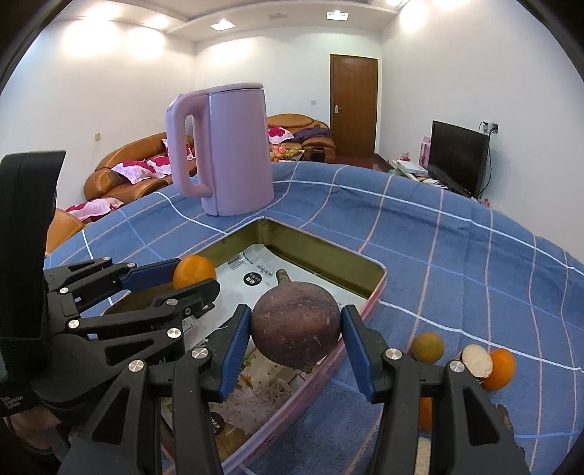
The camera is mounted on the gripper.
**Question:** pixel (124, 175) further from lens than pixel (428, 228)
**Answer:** Yes

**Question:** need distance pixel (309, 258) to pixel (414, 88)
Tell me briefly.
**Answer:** They're about 300.5cm apart.

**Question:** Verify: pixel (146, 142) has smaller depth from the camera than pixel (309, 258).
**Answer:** No

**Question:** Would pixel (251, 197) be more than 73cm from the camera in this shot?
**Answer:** No

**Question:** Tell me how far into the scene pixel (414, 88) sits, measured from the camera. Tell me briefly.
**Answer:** The depth is 191.3cm.

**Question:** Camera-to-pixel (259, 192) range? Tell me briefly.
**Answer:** Looks like 36.5cm.

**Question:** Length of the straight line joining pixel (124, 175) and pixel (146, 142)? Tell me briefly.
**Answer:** About 77.1cm, straight-line.

